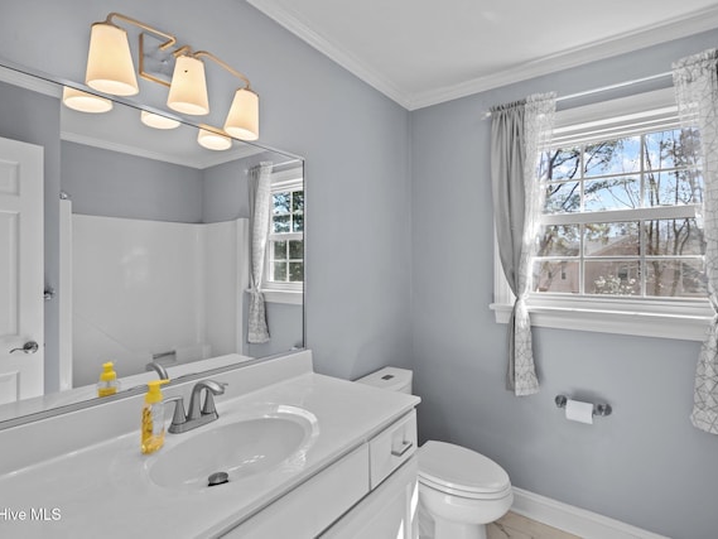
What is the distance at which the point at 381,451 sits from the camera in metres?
1.16

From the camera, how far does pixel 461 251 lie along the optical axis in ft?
7.69

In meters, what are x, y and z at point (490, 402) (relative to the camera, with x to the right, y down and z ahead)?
(0.77, 0.78, 2.25)

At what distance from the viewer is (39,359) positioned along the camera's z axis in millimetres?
934

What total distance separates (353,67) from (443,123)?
27.1 inches

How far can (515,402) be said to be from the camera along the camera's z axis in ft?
7.12

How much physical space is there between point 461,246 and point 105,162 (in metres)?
1.86

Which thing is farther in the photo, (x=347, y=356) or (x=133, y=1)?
(x=347, y=356)

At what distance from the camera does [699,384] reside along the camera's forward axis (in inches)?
65.3

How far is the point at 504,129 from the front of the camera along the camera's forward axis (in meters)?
2.12

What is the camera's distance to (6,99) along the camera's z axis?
0.88m

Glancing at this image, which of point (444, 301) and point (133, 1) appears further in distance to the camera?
point (444, 301)

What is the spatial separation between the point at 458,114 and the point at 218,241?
172 cm

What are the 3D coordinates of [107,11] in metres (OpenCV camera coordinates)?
(-0.72, -0.74, 1.07)

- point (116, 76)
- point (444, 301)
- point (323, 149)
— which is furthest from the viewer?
point (444, 301)

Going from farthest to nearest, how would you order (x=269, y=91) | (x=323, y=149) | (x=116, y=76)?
(x=323, y=149) > (x=269, y=91) > (x=116, y=76)

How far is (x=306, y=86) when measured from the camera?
1761mm

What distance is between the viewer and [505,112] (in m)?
2.12

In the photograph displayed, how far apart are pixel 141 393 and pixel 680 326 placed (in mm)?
2178

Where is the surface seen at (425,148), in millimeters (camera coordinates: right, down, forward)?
(433, -786, 2479)

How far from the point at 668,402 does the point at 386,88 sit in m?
2.18

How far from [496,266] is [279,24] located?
1.64 metres

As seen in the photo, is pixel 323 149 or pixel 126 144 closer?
pixel 126 144
